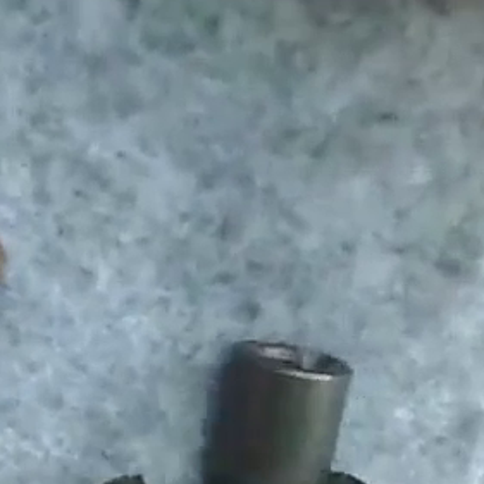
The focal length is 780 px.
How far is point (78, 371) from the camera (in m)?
0.113
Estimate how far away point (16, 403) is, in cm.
11.3
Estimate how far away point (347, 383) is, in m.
0.109
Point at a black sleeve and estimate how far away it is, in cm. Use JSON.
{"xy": [273, 457], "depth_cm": 10.6}
